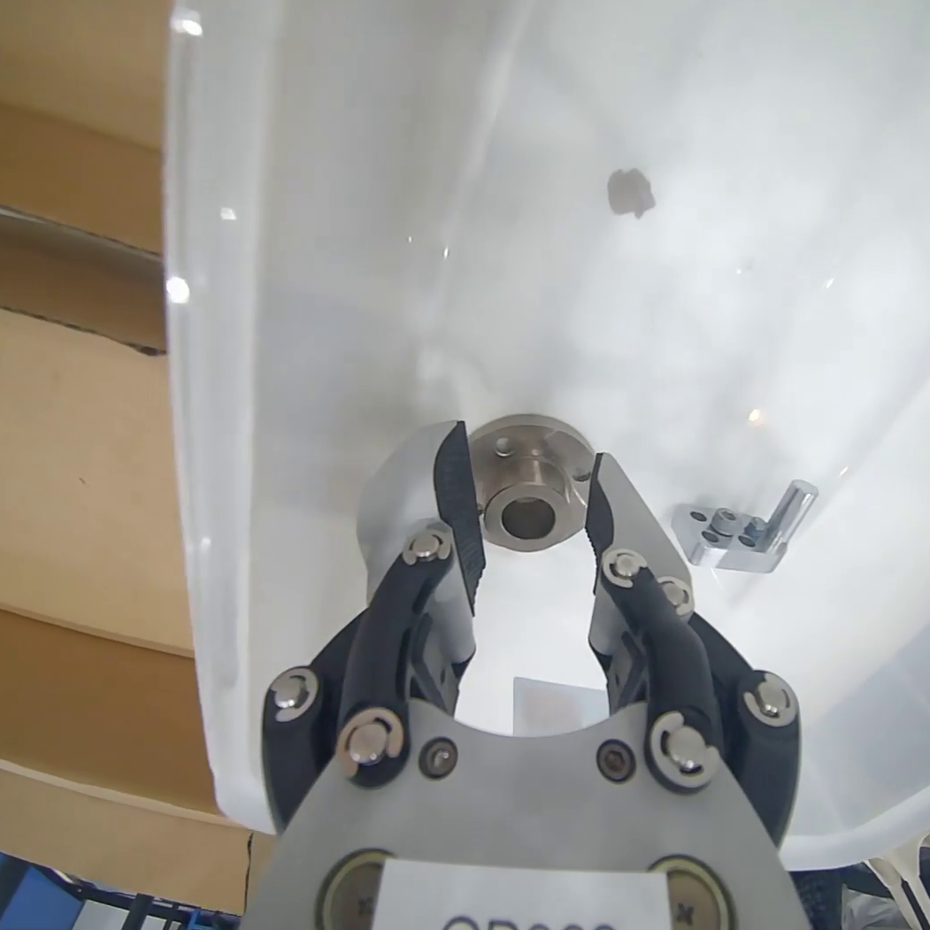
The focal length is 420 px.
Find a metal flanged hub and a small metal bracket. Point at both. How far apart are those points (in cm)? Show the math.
Metal flanged hub: pixel (528, 517), depth ~ 14.5 cm
Small metal bracket: pixel (734, 537), depth ~ 16.8 cm
Offset across the image ~ 8.4 cm
Depth offset = 16.8 - 14.5 = 2.3 cm
Distance = sqrt(offset across the image**2 + depth offset**2) = sqrt(8.4**2 + 2.3**2) = 8.7 cm
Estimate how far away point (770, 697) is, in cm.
7.0
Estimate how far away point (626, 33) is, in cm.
9.5
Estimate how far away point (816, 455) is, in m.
0.161
